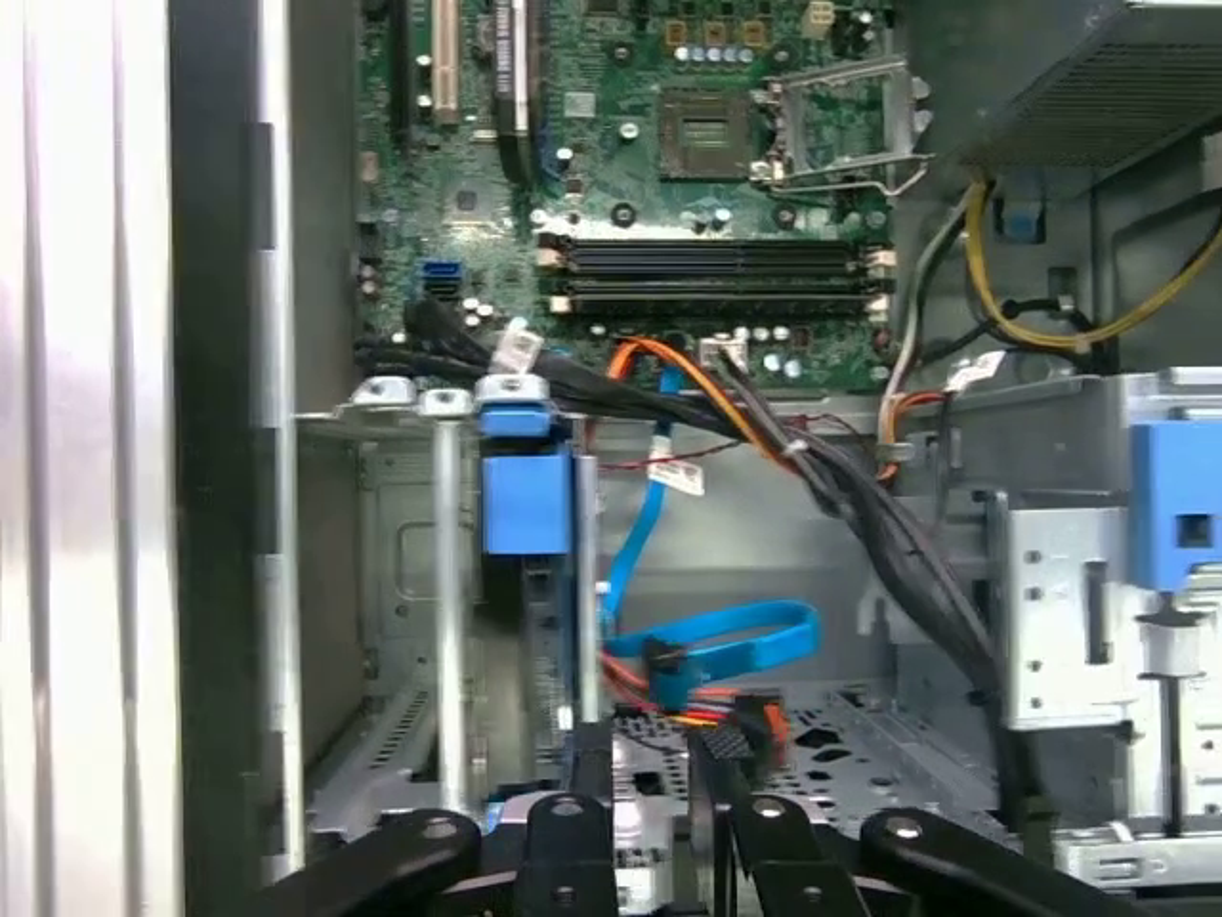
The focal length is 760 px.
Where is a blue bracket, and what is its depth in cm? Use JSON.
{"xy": [1173, 453], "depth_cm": 20.1}
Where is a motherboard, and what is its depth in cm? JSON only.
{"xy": [592, 172], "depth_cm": 34.5}
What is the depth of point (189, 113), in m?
0.182
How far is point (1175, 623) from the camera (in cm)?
20.5
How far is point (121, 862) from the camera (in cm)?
34.9
